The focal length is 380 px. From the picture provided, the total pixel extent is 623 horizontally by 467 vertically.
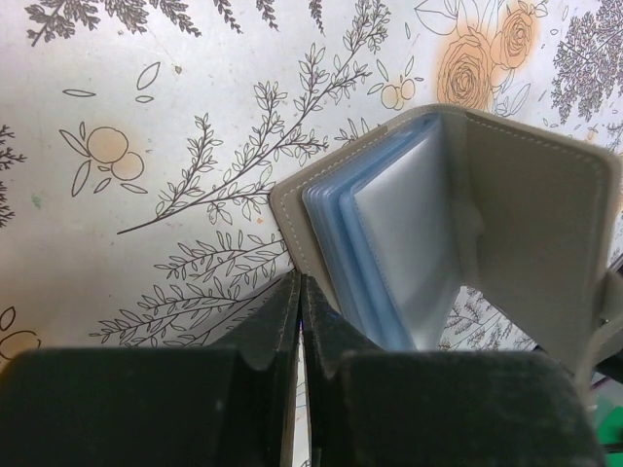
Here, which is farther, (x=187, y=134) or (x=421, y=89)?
(x=421, y=89)

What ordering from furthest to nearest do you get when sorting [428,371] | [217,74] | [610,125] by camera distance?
[610,125], [217,74], [428,371]

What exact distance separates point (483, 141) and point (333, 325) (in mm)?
106

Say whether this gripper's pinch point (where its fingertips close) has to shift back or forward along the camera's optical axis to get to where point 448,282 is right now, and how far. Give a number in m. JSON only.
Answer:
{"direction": "forward", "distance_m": 0.045}

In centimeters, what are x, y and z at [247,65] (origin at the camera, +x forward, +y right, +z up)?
(11.8, -1.8, 5.3)

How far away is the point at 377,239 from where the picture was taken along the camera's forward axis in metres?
0.143

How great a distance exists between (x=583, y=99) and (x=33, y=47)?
28.7 cm

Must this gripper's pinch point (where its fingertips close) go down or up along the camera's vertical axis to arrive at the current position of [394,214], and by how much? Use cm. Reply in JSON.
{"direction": "up", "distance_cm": 2.7}

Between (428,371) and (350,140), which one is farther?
(350,140)

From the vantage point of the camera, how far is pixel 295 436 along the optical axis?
0.310 ft

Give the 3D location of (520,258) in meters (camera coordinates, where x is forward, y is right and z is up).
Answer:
(0.166, 0.095, -0.009)

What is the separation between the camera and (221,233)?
130mm

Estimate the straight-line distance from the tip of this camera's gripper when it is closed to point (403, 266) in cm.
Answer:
4.5

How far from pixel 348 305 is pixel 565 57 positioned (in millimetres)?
192

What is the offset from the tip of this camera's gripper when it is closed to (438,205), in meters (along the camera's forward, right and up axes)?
(0.022, 0.062, 0.032)

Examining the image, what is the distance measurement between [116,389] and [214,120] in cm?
9.9

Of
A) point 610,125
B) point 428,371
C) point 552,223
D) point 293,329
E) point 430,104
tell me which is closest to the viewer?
point 428,371

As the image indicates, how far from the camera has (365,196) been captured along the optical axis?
0.134 meters

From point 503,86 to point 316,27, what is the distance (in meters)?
0.116

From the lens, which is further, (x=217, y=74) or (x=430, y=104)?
(x=430, y=104)

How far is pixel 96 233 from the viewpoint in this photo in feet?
0.354

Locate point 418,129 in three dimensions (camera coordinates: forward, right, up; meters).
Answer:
(0.158, 0.047, 0.044)

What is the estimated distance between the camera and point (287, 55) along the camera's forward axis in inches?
4.89

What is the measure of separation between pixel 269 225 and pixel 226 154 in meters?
0.030

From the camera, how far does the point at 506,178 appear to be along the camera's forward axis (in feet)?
0.495

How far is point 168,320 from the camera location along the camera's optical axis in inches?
5.03

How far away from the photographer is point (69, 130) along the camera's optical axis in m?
0.098
